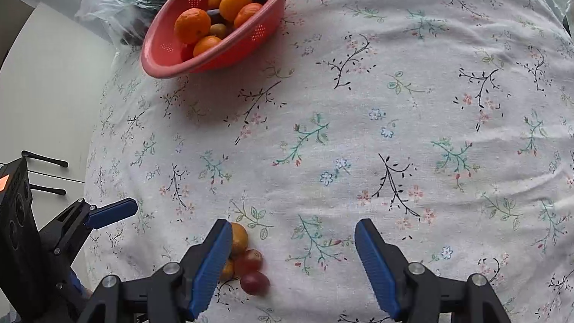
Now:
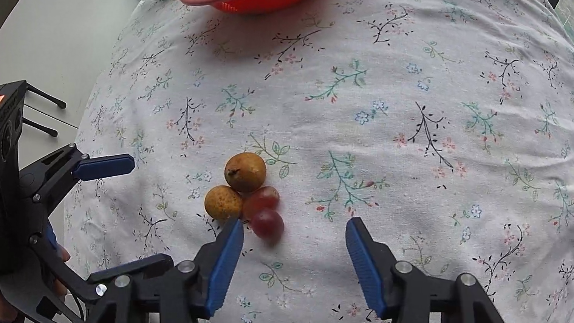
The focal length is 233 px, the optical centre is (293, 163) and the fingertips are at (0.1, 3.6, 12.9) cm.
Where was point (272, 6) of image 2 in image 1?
[231, 62]
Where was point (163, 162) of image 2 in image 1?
[163, 226]
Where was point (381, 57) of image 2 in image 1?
[341, 106]
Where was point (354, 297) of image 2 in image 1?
out of view
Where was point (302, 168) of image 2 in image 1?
[278, 230]
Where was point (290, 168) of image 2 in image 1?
[268, 230]
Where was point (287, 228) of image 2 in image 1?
[273, 282]
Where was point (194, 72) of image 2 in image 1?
[174, 137]
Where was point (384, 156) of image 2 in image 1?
[348, 215]
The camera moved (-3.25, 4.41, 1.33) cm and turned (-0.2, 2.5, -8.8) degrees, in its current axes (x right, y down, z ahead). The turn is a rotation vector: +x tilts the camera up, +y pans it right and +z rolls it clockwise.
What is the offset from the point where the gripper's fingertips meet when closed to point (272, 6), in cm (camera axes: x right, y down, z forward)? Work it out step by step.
Same point in image 1: (231, 62)
Lens distortion: too large to triangulate
Depth ≈ 18.3 cm
Right of the camera ≈ -1.9 cm
Down from the camera ≈ -14.8 cm
Offset = (right, down, depth) − fingertips = (-1.9, -14.8, 18.3) − (0.1, 3.6, 12.9) = (-2.0, -18.4, 5.4) cm
Between the fingers? no
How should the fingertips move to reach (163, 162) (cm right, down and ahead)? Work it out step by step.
Same point in image 1: (163, 226)
Lens distortion: too large to triangulate
Depth ≈ 18.9 cm
Right of the camera ≈ -11.9 cm
Down from the camera ≈ -0.1 cm
Offset = (right, down, depth) − fingertips = (-11.9, -0.1, 18.9) − (0.1, 3.6, 12.9) = (-12.0, -3.7, 6.0) cm
Between the fingers? no
